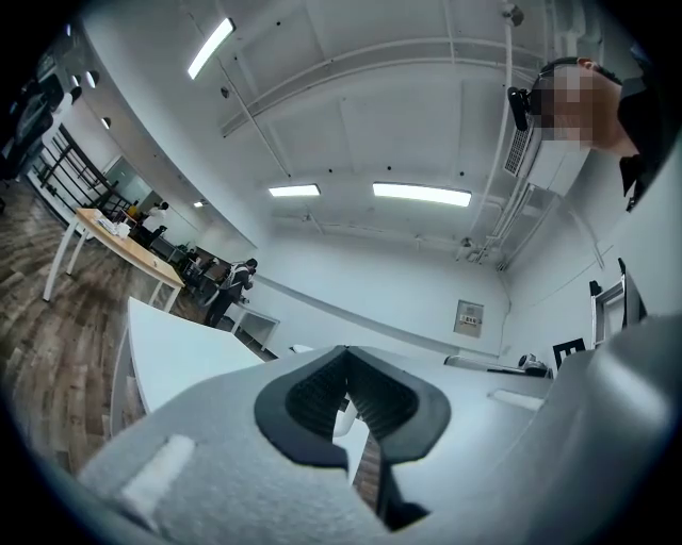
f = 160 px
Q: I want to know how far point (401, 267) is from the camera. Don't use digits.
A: two hundred sixty-seven centimetres
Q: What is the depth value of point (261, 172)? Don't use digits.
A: three hundred centimetres
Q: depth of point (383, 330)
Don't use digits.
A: two hundred thirty-three centimetres
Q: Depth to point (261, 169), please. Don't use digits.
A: two hundred ninety-three centimetres
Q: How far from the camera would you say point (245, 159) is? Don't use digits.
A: two hundred seventy-six centimetres
